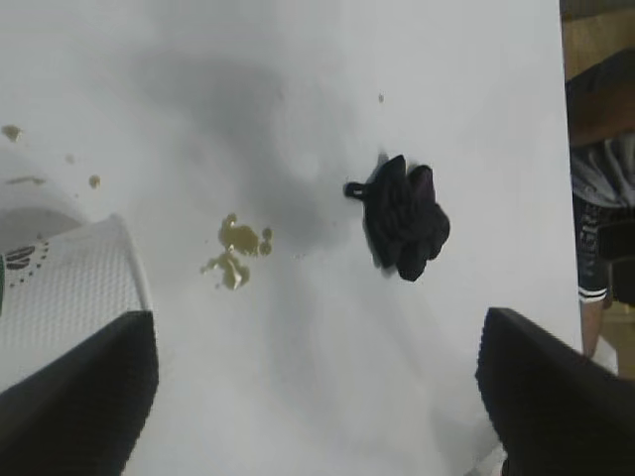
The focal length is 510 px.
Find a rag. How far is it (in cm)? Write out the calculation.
Pixel: (405, 217)
Opposite edges: (381, 165), (425, 266)
Size in the image = √((425 − 381)² + (266 − 165)²) = 110 px
Real size ≈ 10.8 cm
Depth = focal length × real size / size in the image = 510 × 10.8 / 110 = 50.1 cm
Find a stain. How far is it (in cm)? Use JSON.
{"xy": [239, 236], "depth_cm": 40.0}
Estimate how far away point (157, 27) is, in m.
0.35
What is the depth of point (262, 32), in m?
0.40
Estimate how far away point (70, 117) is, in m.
0.32
